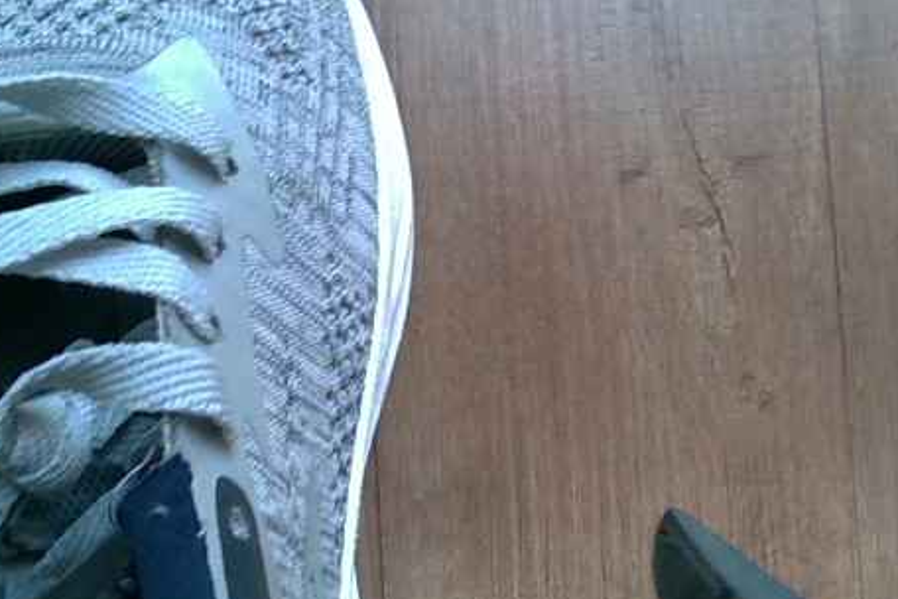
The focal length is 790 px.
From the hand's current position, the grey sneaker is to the left.
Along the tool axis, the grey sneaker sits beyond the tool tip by 1.5 cm.
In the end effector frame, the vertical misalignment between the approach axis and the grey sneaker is 3.0 cm up.
